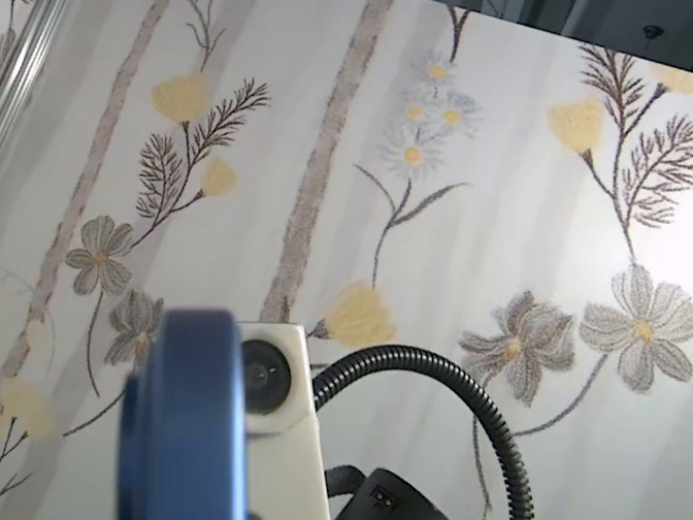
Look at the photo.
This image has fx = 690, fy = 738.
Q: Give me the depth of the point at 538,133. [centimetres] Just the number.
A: 83.5
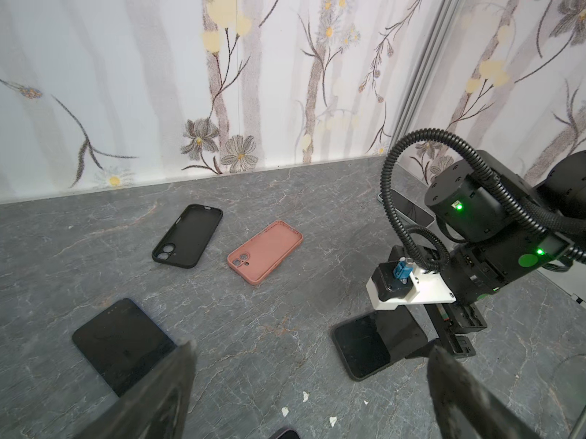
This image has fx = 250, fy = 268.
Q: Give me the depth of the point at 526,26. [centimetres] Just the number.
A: 53.9
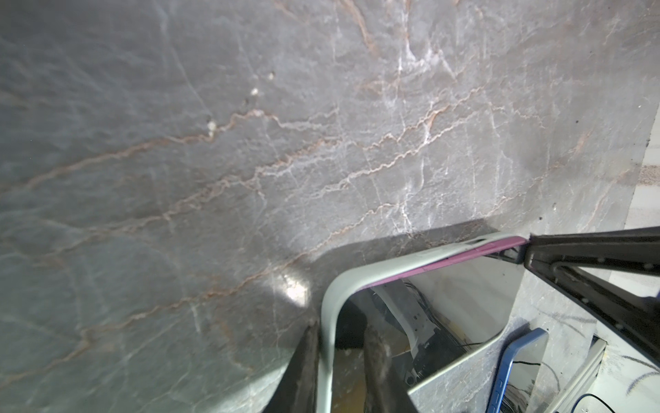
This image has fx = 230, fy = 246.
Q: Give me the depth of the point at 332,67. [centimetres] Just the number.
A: 7.9
